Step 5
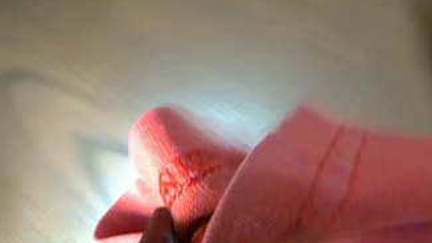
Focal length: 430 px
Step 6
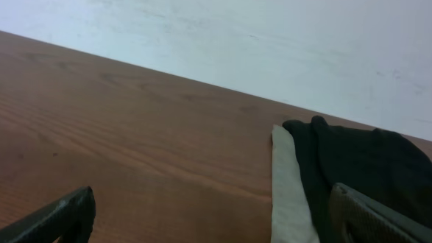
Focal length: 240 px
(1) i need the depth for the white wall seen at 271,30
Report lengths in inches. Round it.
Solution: Its depth is about 21 in.
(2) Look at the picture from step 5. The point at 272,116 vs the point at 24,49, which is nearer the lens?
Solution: Pretty sure it's the point at 272,116.
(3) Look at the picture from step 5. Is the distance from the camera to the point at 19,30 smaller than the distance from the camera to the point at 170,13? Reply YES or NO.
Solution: NO.
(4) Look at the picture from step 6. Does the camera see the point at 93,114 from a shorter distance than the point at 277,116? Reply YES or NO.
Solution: YES.
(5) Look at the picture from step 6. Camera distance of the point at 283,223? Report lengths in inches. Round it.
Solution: Around 12 in.
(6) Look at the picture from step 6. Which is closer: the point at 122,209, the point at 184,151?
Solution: Pretty sure it's the point at 122,209.
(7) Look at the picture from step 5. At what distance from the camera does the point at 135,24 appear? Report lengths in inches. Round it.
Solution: The camera is 13 in from the point at 135,24.
